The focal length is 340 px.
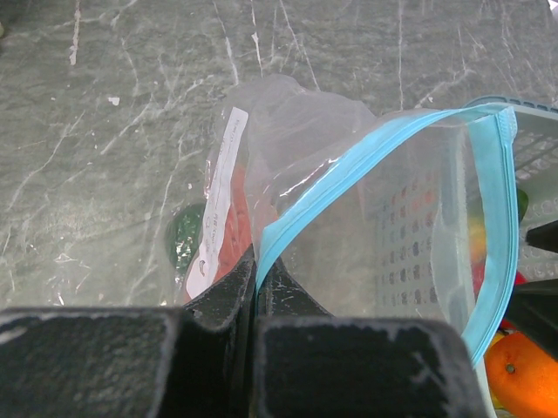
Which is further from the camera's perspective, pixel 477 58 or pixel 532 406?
pixel 477 58

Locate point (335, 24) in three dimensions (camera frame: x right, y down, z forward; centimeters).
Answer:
(8.6, -28.1, 51.1)

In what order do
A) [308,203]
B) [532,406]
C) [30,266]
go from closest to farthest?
[308,203] < [532,406] < [30,266]

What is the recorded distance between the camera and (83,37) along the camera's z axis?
0.407 meters

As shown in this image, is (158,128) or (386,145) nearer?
(386,145)

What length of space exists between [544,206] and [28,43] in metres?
0.622

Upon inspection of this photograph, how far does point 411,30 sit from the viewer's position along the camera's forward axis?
54.7 cm

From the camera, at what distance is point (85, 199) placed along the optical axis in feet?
1.161

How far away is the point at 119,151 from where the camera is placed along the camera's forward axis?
0.377 meters

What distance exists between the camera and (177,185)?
382mm

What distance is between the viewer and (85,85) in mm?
390

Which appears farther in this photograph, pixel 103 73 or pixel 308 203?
pixel 103 73

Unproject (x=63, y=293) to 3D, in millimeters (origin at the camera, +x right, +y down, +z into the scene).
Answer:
(-206, 79, 325)

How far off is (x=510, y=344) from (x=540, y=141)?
0.210 metres

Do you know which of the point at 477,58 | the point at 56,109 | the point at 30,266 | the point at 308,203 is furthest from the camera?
the point at 477,58

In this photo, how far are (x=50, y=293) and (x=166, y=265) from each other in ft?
0.359

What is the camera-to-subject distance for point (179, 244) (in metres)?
0.364

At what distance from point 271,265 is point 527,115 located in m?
0.320

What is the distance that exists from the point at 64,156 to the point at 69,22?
178mm

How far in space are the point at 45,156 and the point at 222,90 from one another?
0.213m

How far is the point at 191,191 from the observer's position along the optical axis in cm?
38.4

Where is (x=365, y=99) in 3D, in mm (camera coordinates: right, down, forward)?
(124, -158, 481)

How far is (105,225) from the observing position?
1.153ft
